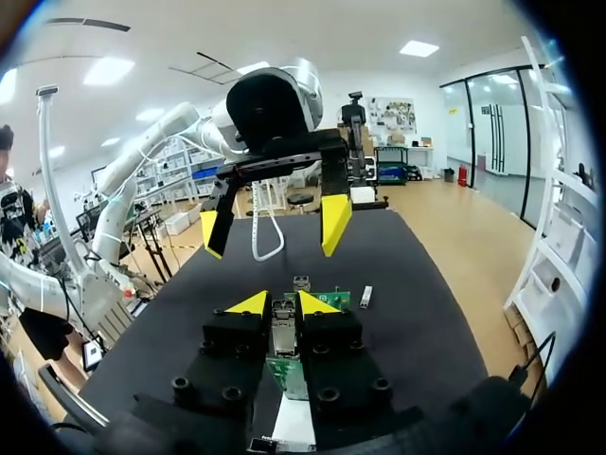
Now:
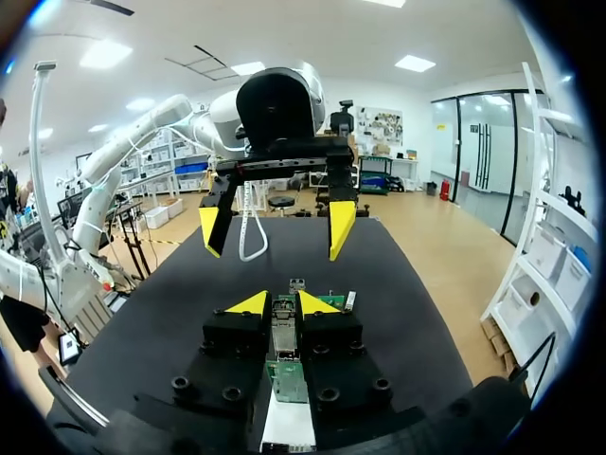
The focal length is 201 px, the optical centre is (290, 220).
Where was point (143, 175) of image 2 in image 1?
[160, 184]
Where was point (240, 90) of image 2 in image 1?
[229, 94]
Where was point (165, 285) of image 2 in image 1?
[183, 289]
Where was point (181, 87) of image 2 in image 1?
[189, 94]
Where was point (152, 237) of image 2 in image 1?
[174, 243]
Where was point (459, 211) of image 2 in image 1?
[478, 197]
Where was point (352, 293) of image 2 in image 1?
[369, 288]
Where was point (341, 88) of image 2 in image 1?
[349, 81]
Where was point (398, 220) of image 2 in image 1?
[417, 209]
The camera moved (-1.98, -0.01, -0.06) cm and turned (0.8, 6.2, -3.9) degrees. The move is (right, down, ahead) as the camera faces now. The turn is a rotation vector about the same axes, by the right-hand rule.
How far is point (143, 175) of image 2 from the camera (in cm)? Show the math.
In image 1: (160, 184)
Lens distortion: too large to triangulate
Depth ≈ 265.1 cm
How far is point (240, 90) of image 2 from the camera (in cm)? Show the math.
In image 1: (229, 94)
Lens distortion: too large to triangulate
Depth ≈ 14.4 cm
